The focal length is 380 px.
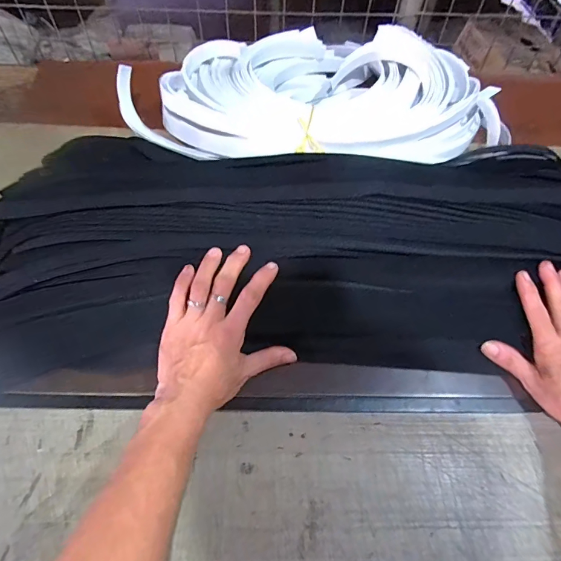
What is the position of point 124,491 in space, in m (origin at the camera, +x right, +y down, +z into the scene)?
(-0.112, 0.152, 0.274)

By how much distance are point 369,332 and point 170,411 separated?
0.753 feet

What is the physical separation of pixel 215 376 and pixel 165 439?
69 mm

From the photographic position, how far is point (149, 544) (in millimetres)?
257

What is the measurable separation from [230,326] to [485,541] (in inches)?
12.15

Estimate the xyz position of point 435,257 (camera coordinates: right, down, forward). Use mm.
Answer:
(181, -27, 443)

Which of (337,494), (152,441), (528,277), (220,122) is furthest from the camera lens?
(220,122)

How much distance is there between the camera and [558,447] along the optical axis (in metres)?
0.40

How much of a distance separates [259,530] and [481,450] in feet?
0.78

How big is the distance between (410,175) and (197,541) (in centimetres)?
45.5

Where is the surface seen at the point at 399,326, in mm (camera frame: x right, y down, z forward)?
(137, 53, 437)

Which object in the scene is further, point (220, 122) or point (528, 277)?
point (220, 122)

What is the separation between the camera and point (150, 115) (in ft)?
2.27

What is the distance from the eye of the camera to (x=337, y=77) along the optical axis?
628 mm

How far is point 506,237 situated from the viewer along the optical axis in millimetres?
446

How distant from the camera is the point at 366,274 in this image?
0.44 metres

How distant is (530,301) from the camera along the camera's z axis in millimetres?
423

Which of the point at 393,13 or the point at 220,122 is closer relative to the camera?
the point at 220,122

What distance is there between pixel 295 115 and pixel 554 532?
560mm

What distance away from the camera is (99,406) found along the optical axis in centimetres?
39.4

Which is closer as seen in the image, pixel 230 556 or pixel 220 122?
pixel 230 556

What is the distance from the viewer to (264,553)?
0.34 meters

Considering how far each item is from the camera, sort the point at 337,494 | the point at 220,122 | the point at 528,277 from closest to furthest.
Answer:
the point at 337,494, the point at 528,277, the point at 220,122
